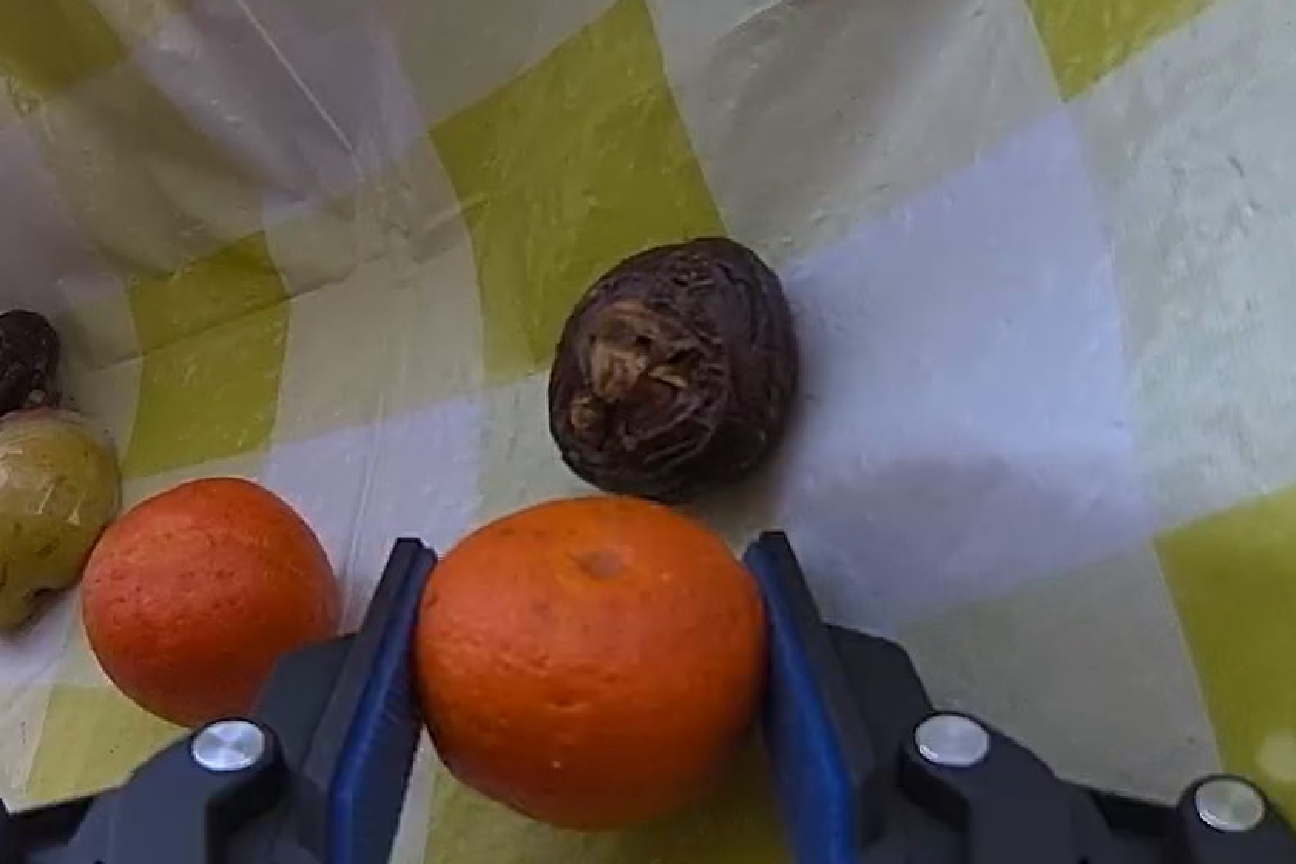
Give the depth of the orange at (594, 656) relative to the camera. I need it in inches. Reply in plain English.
The camera's distance to the orange at (594, 656) comes out to 4 inches.
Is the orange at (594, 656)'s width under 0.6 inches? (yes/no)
no
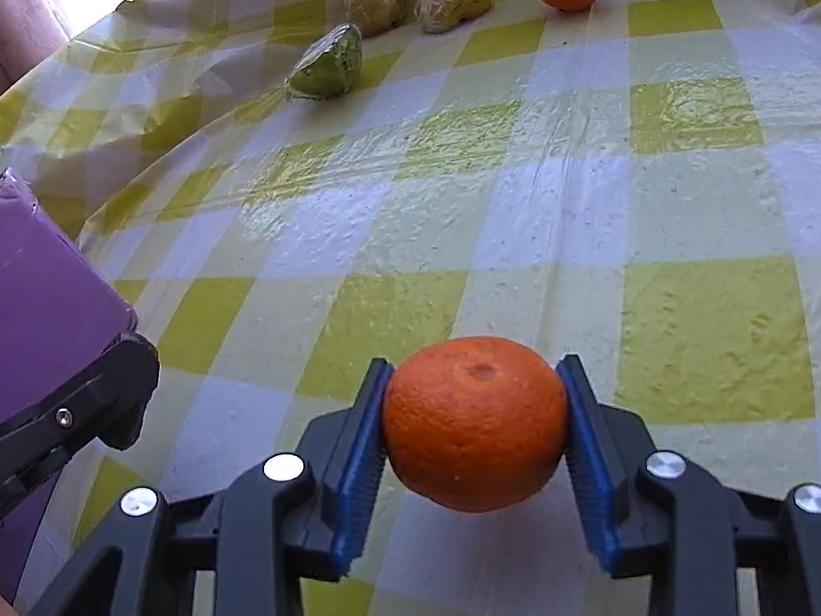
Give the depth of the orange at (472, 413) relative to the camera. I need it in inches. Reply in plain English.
The camera's distance to the orange at (472, 413) comes out to 4 inches.
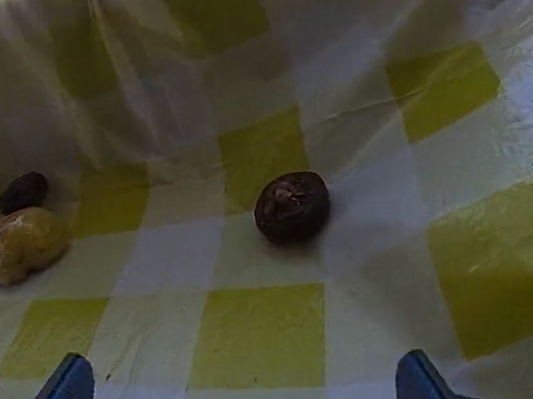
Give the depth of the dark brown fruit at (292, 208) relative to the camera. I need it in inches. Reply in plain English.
The camera's distance to the dark brown fruit at (292, 208) comes out to 8 inches.
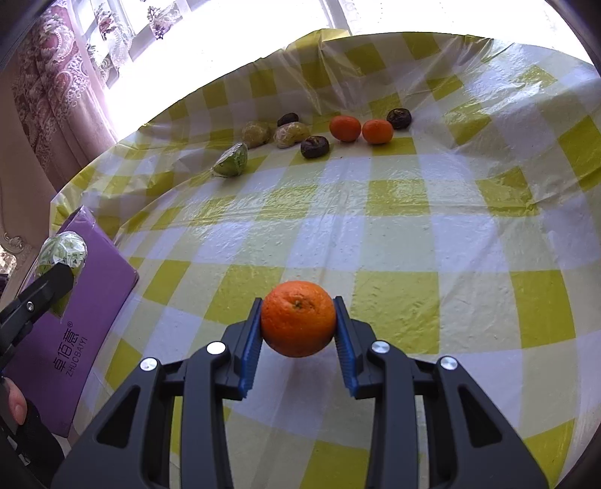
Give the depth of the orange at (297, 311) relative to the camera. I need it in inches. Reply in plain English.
The camera's distance to the orange at (297, 311) comes out to 4 inches.
